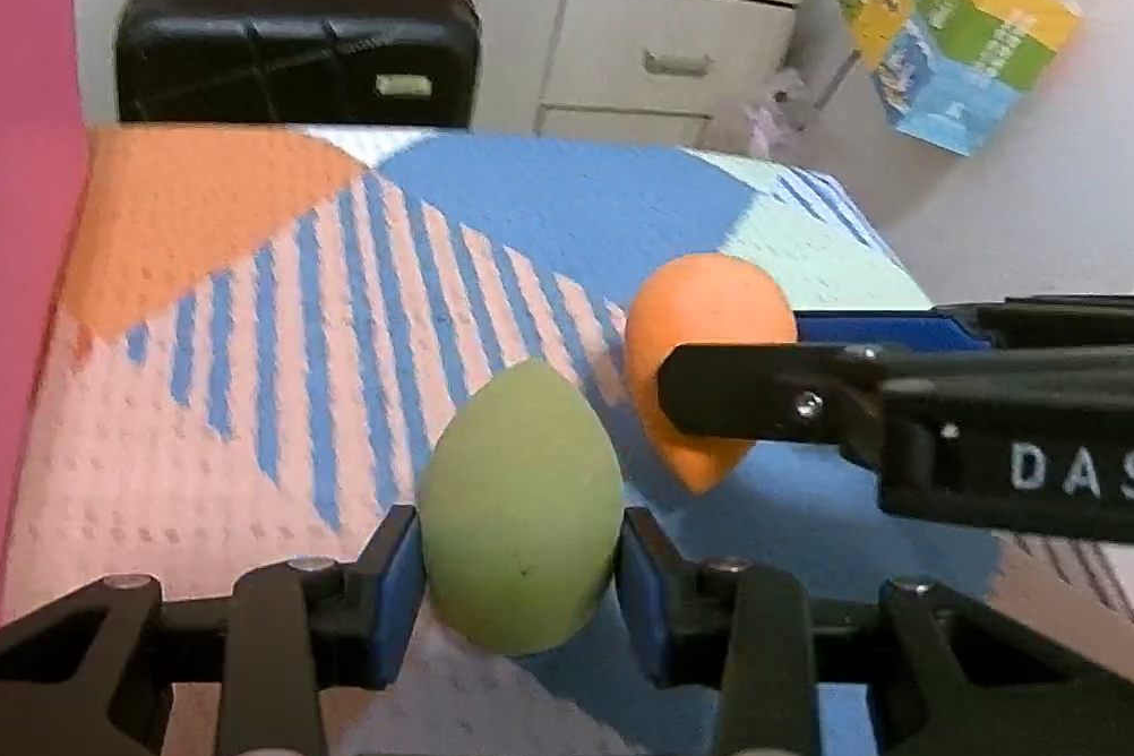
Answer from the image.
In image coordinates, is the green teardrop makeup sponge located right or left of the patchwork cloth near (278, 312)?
right

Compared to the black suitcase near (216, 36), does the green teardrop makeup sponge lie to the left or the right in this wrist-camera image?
right

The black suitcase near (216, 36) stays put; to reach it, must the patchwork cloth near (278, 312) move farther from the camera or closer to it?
farther

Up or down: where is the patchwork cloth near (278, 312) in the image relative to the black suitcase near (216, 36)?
down

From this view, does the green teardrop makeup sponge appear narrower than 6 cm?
yes

